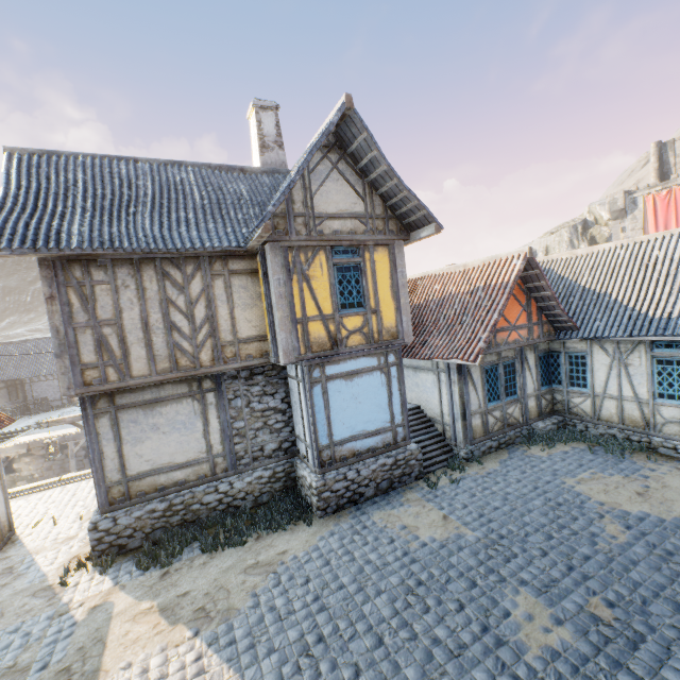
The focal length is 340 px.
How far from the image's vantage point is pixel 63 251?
6891 millimetres

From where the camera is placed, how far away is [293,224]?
27.7ft

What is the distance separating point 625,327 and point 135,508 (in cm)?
1434

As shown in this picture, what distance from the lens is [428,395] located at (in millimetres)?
11898

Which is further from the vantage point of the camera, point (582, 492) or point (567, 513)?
point (582, 492)

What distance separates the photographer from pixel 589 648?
478cm

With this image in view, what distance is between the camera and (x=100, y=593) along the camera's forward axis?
6.93m

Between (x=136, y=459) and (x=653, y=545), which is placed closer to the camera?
(x=653, y=545)

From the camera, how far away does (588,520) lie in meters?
7.40

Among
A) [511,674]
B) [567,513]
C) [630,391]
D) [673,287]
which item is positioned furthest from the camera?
[630,391]

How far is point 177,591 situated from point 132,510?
2497 mm

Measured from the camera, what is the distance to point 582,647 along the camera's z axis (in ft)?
15.8

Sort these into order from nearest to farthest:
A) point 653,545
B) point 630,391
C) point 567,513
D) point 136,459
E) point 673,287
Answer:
point 653,545 → point 567,513 → point 136,459 → point 673,287 → point 630,391

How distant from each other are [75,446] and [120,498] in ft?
50.8

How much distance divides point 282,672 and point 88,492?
1034 cm

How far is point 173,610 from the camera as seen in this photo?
629 cm

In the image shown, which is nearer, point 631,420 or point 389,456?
point 389,456

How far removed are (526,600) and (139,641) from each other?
6510mm

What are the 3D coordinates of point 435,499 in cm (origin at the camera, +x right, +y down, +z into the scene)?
(247, 416, 884)

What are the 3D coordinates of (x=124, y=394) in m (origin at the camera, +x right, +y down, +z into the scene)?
(-5.23, 1.33, 8.27)

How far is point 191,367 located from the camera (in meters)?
8.37

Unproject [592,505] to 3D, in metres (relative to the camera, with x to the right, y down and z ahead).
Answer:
(5.85, 3.83, 7.88)

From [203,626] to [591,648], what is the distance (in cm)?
602
